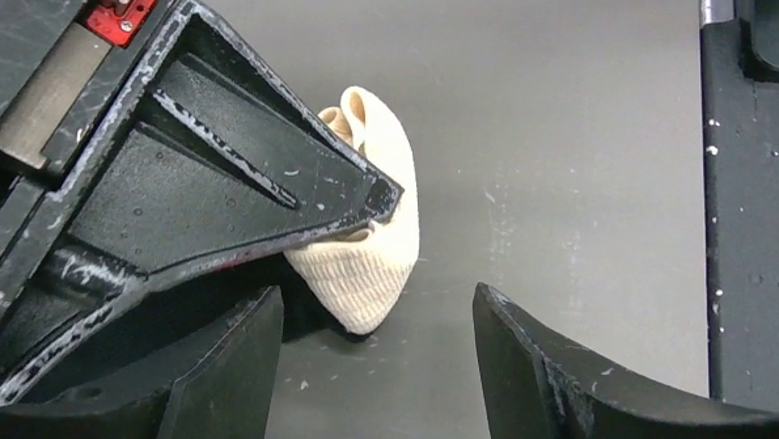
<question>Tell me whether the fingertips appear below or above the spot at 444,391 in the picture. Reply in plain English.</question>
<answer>The fingertips appear above the spot at 444,391 in the picture.</answer>
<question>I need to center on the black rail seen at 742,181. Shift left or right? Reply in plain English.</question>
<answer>Right for the black rail seen at 742,181.</answer>
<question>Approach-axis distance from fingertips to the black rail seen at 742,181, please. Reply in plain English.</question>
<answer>About 0.047m.</answer>
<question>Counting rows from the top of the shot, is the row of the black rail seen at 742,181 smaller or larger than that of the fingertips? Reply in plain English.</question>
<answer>The row number is smaller for the black rail seen at 742,181.</answer>
